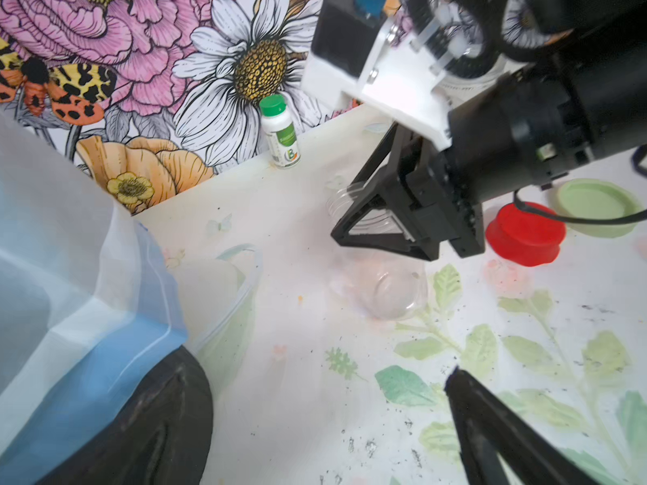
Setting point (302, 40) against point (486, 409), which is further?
point (302, 40)

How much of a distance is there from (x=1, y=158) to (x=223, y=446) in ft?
0.830

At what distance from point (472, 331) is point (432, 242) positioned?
0.143 meters

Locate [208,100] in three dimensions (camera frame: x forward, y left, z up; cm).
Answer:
(43.0, 18.5, 21.5)

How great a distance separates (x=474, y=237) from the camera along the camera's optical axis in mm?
166

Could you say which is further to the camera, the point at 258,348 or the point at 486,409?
the point at 258,348

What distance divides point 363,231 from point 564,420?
0.214 metres

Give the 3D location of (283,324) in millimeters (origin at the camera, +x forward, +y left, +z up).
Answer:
(308, 45, -86)

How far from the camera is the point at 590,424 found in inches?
8.68

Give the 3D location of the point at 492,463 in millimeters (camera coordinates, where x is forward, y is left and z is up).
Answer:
(76, -46, -56)

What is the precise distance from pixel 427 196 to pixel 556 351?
21.6cm

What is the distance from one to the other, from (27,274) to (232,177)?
1.439ft

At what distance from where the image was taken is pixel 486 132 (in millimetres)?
145

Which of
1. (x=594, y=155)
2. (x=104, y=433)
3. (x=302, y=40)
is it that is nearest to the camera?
(x=104, y=433)

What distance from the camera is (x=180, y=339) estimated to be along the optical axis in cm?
10.8

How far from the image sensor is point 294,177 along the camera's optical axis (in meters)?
0.465

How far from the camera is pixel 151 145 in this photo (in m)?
0.424

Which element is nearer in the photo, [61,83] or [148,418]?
[148,418]

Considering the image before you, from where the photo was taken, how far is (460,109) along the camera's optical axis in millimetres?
159

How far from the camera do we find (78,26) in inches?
12.27

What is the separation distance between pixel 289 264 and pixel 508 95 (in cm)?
27.6

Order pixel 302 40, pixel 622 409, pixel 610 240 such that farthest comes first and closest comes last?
pixel 302 40 > pixel 610 240 > pixel 622 409

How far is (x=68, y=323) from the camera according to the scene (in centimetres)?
8.2
